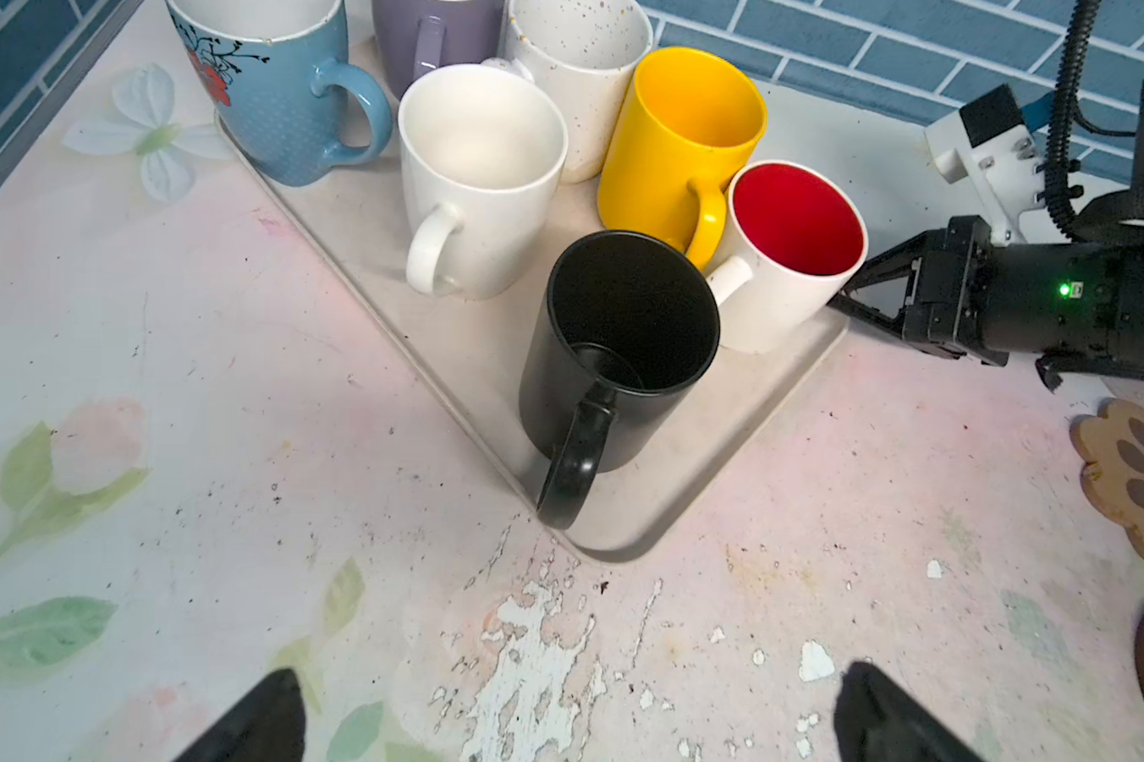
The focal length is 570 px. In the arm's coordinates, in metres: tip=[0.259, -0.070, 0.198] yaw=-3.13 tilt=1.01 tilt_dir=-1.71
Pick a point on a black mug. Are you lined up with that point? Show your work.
Black mug: at (653, 302)
Spot straight below the gripper: (469, 690)
Offset right in the picture ~ 0.078 m
Offset up in the picture ~ 0.168 m
Picture right, in the arm's axes = (cos(yaw), sin(yaw)) = (cos(-3.13), sin(-3.13)) = (-1.000, -0.012)
Picture up, in the arm's axes = (-sin(yaw), cos(yaw)) = (0.012, -1.000)
Move = offset right * picture right + offset up * picture up = 0.078 * (-1.000, -0.012) + 0.168 * (0.012, -1.000) = (-0.076, -0.169) m
Target = tip + move = (0.259, -0.070) + (-0.076, -0.169) = (0.183, -0.239) m
Distance to move = sqrt((-0.076)**2 + (-0.169)**2) = 0.185 m
Lined up (within 0.02 m)? 0.185 >= 0.02, so no
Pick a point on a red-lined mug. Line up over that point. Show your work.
Red-lined mug: at (761, 287)
Spot straight below the gripper: (469, 690)
Offset right in the picture ~ 0.143 m
Offset up in the picture ~ 0.186 m
Picture right, in the arm's axes = (cos(yaw), sin(yaw)) = (cos(-3.13), sin(-3.13)) = (-1.000, -0.012)
Picture up, in the arm's axes = (-sin(yaw), cos(yaw)) = (0.012, -1.000)
Move = offset right * picture right + offset up * picture up = 0.143 * (-1.000, -0.012) + 0.186 * (0.012, -1.000) = (-0.141, -0.188) m
Target = tip + move = (0.259, -0.070) + (-0.141, -0.188) = (0.118, -0.258) m
Distance to move = sqrt((-0.141)**2 + (-0.188)**2) = 0.235 m
Lined up before moving (within 0.02 m)? 0.235 >= 0.02, so no
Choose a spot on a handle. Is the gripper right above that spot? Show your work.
Handle: at (439, 224)
Spot straight below the gripper: (469, 690)
Offset right in the picture ~ -0.037 m
Offset up in the picture ~ 0.173 m
Picture right, in the arm's axes = (cos(yaw), sin(yaw)) = (cos(-3.13), sin(-3.13)) = (-1.000, -0.012)
Picture up, in the arm's axes = (-sin(yaw), cos(yaw)) = (0.012, -1.000)
Move = offset right * picture right + offset up * picture up = -0.037 * (-1.000, -0.012) + 0.173 * (0.012, -1.000) = (0.039, -0.173) m
Target = tip + move = (0.259, -0.070) + (0.039, -0.173) = (0.298, -0.243) m
Distance to move = sqrt(0.039**2 + (-0.173)**2) = 0.177 m
Lined up (within 0.02 m)? 0.177 >= 0.02, so no
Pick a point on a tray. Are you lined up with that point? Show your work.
Tray: at (462, 341)
Spot straight below the gripper: (469, 690)
Offset right in the picture ~ -0.019 m
Offset up in the picture ~ 0.169 m
Picture right, in the arm's axes = (cos(yaw), sin(yaw)) = (cos(-3.13), sin(-3.13)) = (-1.000, -0.012)
Picture up, in the arm's axes = (-sin(yaw), cos(yaw)) = (0.012, -1.000)
Move = offset right * picture right + offset up * picture up = -0.019 * (-1.000, -0.012) + 0.169 * (0.012, -1.000) = (0.021, -0.169) m
Target = tip + move = (0.259, -0.070) + (0.021, -0.169) = (0.280, -0.239) m
Distance to move = sqrt(0.021**2 + (-0.169)**2) = 0.170 m
Lined up (within 0.02 m)? 0.170 >= 0.02, so no
